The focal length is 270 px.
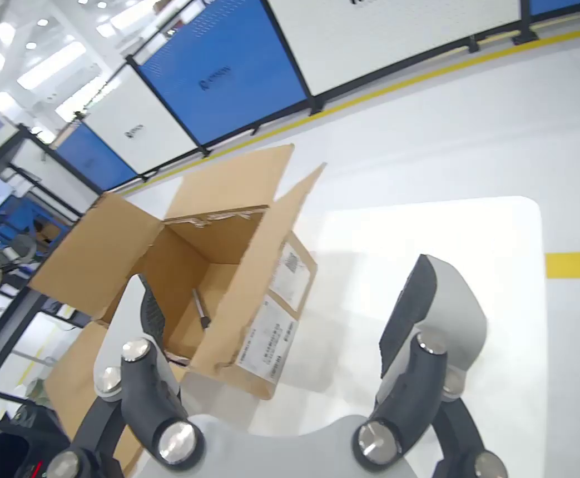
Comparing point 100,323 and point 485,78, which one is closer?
point 100,323

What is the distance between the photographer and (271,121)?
2.769 m

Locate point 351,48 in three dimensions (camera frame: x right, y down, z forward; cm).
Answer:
(46.7, -144.8, 201.1)

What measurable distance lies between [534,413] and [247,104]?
2916mm

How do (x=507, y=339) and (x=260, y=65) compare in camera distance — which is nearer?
(x=507, y=339)

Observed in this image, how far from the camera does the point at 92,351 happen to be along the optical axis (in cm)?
39.1

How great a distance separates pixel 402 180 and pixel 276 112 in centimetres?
170.9

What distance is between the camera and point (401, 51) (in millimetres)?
1925

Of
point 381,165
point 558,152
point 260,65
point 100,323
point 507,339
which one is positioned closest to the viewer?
point 507,339

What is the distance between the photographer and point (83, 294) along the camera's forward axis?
0.474 m

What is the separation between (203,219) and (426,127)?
5.136 feet

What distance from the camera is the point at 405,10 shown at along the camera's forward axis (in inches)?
67.63

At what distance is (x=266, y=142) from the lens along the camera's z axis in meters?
2.593

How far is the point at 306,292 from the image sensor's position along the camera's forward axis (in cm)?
45.4

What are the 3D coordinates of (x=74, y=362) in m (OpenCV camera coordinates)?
(-0.327, 0.187, 0.398)

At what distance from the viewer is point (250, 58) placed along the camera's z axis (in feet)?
7.504

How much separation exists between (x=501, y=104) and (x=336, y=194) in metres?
0.997
